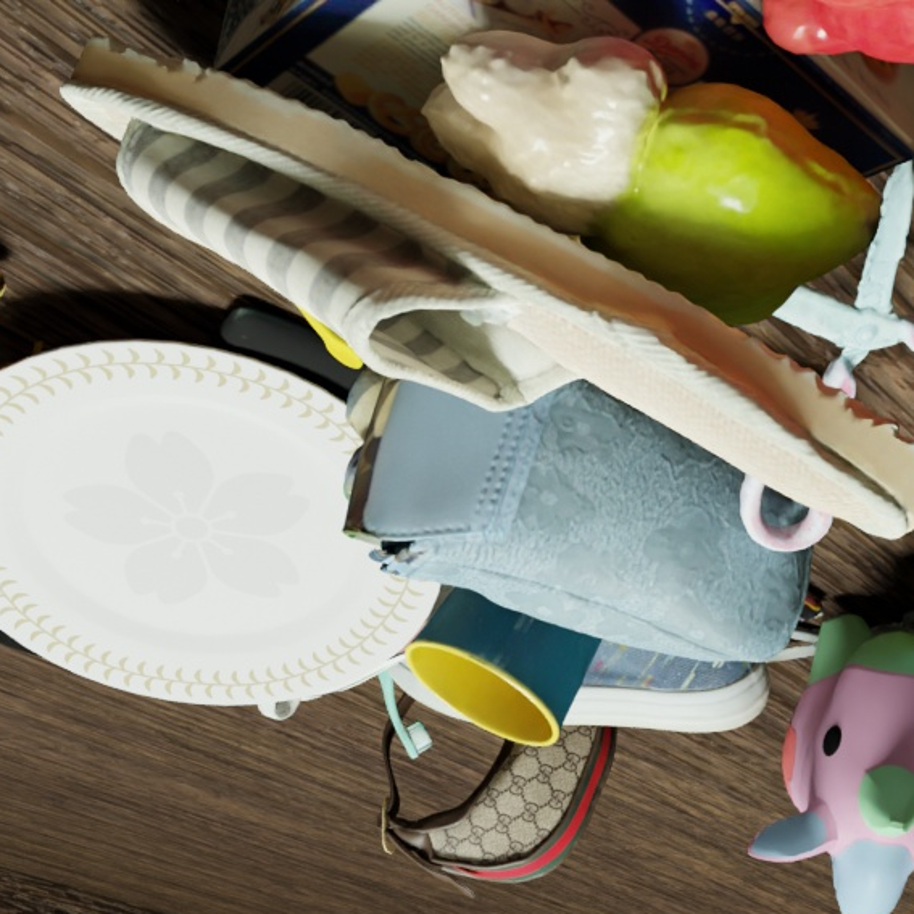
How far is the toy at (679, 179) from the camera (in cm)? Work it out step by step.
Edges: (449, 49), (845, 263)
Actual size: about 11.7 cm
Apparent size = sqrt((845 - 449)^2 + (263 - 49)^2) = 450 px
Focal length: about 1480 px
Distance from the camera = focal length * actual size / apparent size = 1480 * 11.7 / 450 = 38.5 cm
